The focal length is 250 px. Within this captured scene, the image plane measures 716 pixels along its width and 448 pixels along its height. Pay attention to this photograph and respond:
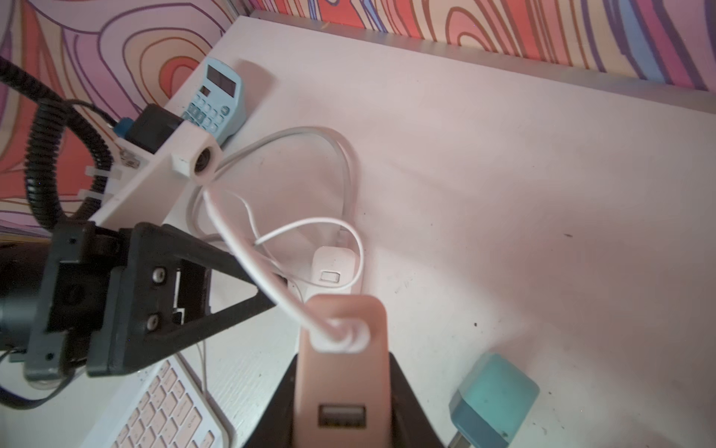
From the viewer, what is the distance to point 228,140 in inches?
14.52

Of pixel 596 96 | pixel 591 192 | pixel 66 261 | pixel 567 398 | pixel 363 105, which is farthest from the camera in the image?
pixel 363 105

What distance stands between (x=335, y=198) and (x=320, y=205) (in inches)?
0.68

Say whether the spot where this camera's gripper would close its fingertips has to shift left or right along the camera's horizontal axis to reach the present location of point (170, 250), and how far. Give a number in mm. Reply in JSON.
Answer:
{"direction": "left", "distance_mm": 95}

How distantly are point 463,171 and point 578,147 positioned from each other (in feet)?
0.288

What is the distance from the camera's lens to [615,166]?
19.2cm

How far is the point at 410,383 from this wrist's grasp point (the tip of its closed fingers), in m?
0.119

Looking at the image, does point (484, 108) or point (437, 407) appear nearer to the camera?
point (437, 407)

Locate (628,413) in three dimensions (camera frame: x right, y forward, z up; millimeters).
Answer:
(165, 145, -103)

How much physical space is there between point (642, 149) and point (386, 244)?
205 mm

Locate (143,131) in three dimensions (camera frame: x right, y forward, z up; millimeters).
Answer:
(-132, 163, 56)

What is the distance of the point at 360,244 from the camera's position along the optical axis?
237 millimetres

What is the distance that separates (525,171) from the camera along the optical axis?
21.2 cm

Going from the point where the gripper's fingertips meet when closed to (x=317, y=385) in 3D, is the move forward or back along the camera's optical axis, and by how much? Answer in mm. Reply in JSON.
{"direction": "back", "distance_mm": 26}

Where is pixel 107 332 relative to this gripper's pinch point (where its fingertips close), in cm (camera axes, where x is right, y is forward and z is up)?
(-11.0, 1.9, 0.4)

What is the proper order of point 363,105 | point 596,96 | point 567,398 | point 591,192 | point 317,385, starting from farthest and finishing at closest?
point 363,105 > point 596,96 > point 591,192 > point 567,398 > point 317,385

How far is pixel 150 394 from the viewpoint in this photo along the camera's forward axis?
25.5 cm

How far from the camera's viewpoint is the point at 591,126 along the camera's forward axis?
20.7 centimetres

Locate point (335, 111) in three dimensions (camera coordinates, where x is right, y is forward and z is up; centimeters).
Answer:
(-1.4, 31.5, 13.1)

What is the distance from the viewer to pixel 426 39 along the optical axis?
330 mm

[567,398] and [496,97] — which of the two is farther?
[496,97]

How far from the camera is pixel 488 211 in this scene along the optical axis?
0.691ft

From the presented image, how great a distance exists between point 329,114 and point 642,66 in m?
0.299

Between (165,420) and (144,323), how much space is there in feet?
0.625

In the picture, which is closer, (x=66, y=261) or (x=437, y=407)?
(x=66, y=261)

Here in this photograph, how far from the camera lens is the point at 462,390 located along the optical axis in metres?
0.173

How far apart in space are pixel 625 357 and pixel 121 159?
341 millimetres
